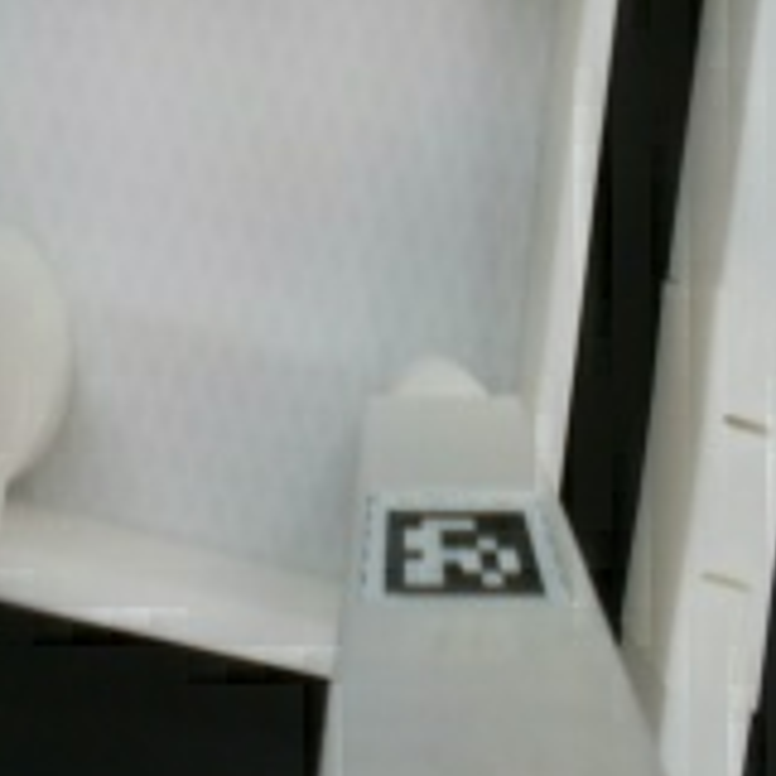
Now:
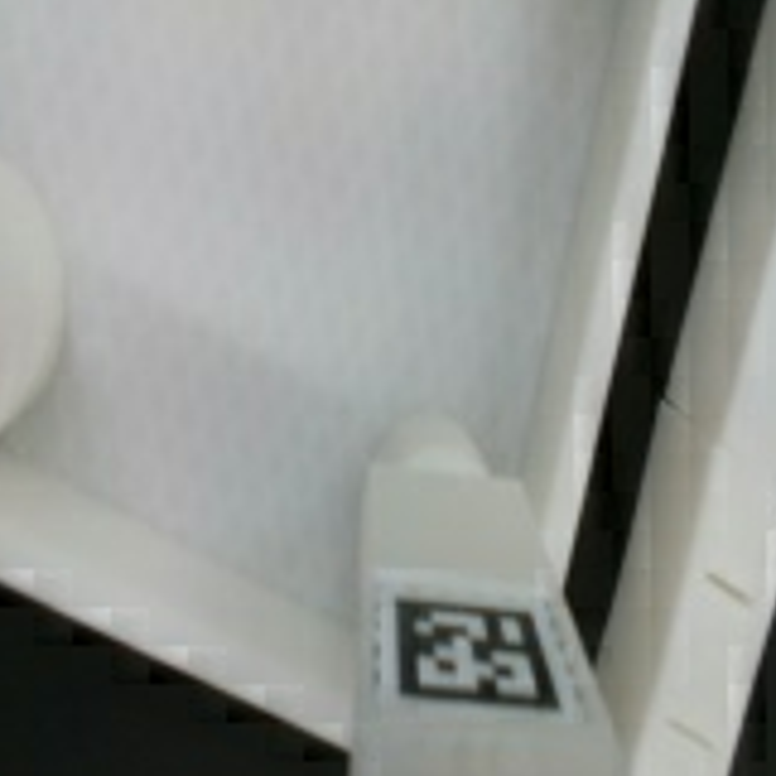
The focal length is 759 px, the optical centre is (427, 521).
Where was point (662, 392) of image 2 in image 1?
[664, 275]
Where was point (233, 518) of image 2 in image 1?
[249, 512]
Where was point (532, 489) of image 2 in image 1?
[537, 394]
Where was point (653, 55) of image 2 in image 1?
out of view
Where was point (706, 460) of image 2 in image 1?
[708, 306]
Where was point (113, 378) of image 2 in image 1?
[123, 405]
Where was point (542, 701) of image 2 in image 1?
moved
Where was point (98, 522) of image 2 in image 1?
[118, 543]
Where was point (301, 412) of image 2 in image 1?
[305, 389]
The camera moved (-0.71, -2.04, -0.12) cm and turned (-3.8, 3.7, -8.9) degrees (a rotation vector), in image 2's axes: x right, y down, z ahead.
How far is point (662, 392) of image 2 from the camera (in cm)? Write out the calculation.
In image 1: (664, 275)
Lens distortion: small, but non-square pixels can throw off triangulation
Depth by eye ≈ 18.9 cm
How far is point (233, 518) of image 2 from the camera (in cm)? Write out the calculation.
In image 1: (249, 512)
Lens distortion: small
Without the rotation = (249, 512) rotated by (3.8, -3.7, 8.9) degrees = (203, 429)
Disparity in y = 429 − 518 = -89 px
Pixels from centre = 429 − 521 = -92 px
Depth = (focal length × move down − pixels from centre × move ahead) / disparity = (759 × (-2.04) − (-92) × (-0.12)) / (-89) = (-1548.36 − 11.04) / (-89) = -1559.4 / (-89) = 17.5 cm
